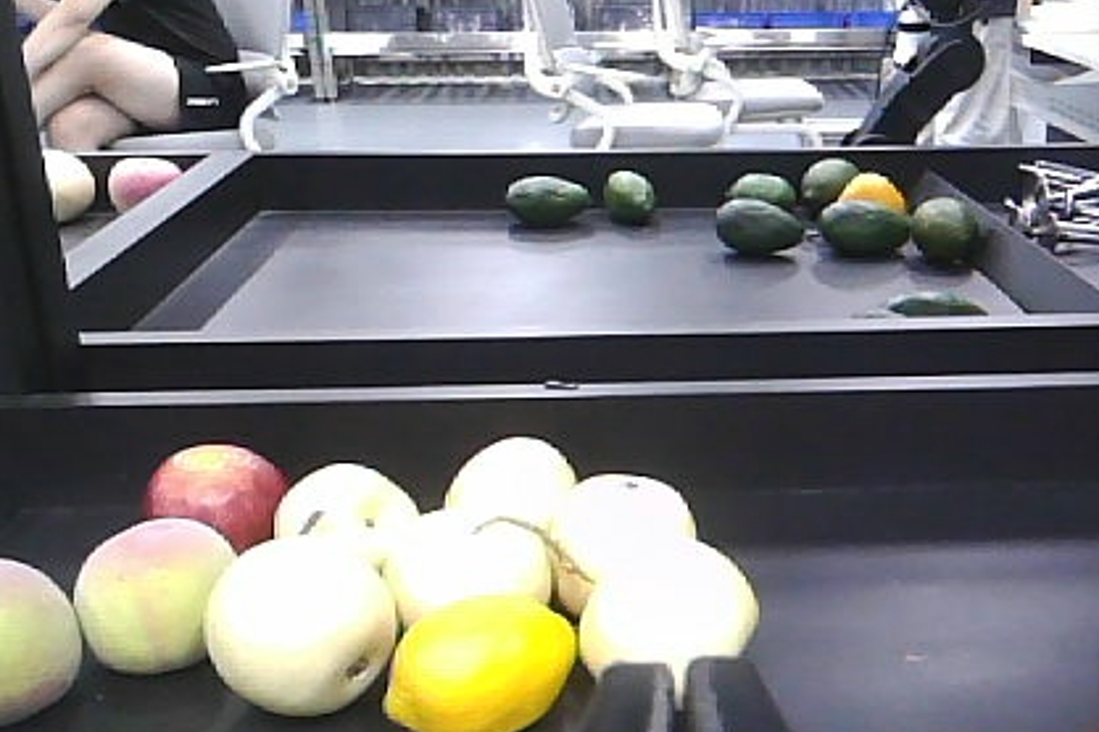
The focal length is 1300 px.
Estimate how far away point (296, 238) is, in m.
1.454
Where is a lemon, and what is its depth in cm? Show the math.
Pixel: (483, 664)
Opposite edges: (391, 670), (570, 670)
Span in pixels = 570 - 391 = 179 px
Real span ≈ 8.2 cm
Distance from the camera = focal length * real span / span in pixels = 1300 * 8.2 / 179 = 59.6 cm
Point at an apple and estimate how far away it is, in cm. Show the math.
Pixel: (143, 580)
Opposite edges: (124, 672), (170, 519)
Span in pixels = sqrt((170 - 124)^2 + (672 - 519)^2) = 160 px
Real span ≈ 7.9 cm
Distance from the camera = focal length * real span / span in pixels = 1300 * 7.9 / 160 = 64.2 cm
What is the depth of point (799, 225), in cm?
138.5
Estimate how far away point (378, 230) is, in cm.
149.3
